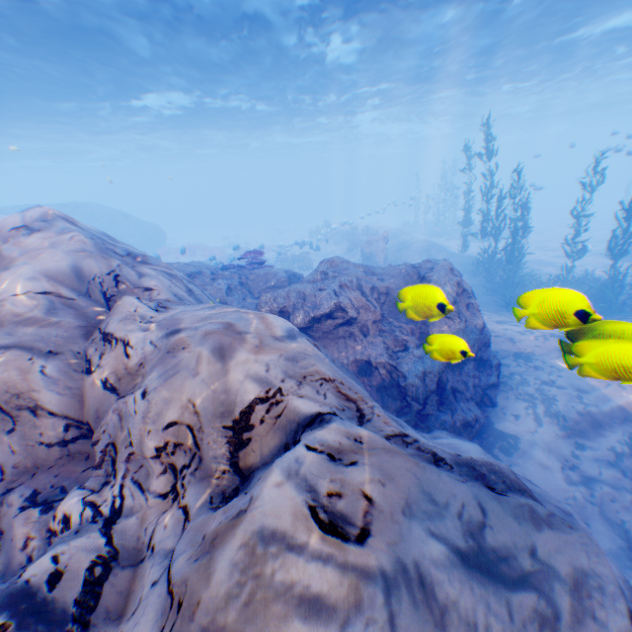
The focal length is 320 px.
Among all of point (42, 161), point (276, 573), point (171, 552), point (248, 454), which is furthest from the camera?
point (42, 161)

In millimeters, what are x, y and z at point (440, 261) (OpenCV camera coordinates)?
(3277, -1438, 8289)

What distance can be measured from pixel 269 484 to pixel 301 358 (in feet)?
4.65

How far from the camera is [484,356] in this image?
26.0 ft

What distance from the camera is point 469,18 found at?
589 inches

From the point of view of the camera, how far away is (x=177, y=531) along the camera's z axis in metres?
2.12

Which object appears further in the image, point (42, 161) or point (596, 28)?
point (42, 161)

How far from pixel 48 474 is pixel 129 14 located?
671 inches

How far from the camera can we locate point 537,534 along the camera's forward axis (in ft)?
5.31

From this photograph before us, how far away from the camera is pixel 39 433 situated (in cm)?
323

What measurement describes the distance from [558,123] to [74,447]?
223 ft

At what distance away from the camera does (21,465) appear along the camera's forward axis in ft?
10.8

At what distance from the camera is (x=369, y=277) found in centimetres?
855

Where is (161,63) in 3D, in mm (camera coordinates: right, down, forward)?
(-8314, -13573, 17000)

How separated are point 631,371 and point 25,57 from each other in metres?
24.5

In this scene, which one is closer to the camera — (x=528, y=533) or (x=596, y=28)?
(x=528, y=533)

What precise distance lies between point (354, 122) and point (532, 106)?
19.7 m

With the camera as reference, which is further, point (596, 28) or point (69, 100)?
point (69, 100)

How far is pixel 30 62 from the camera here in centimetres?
1570

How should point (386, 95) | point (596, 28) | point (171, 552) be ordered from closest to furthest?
point (171, 552) → point (596, 28) → point (386, 95)

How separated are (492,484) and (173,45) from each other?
20892mm

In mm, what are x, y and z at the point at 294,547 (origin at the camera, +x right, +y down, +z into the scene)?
(-93, 1016, 1387)

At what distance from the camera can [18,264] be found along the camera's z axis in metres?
4.34
